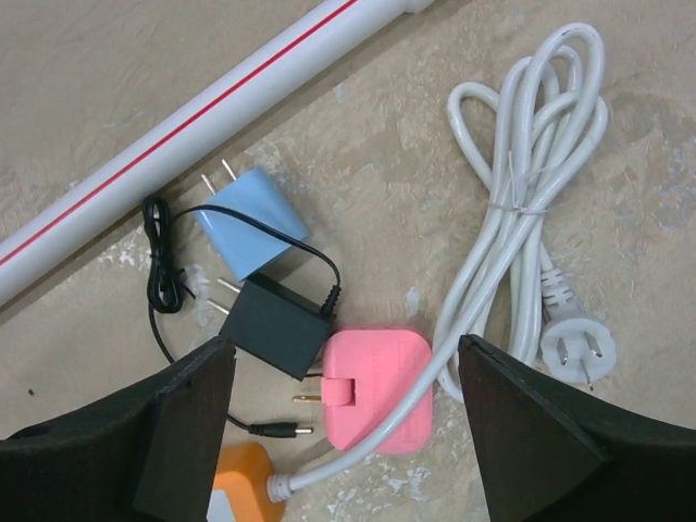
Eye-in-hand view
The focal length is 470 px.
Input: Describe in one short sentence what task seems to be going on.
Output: A gripper seems to be reaching toward electrical items on the floor, perhaps to pick one up.
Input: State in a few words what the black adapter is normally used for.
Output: powering or charging a device
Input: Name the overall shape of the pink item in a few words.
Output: a square with rounded corners
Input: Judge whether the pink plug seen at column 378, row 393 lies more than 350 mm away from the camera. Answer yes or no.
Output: no
